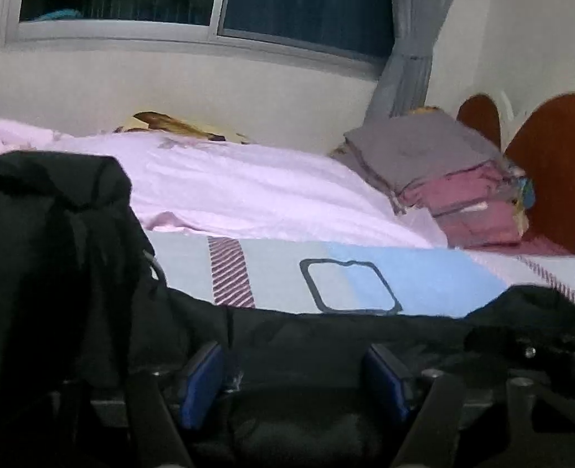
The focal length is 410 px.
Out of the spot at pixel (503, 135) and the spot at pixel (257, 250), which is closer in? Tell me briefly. The spot at pixel (257, 250) is nearer.
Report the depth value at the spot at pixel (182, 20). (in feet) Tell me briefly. It's roughly 4.6 feet from the lens.
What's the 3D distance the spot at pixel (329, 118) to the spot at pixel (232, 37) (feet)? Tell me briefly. Just about 1.7 feet.
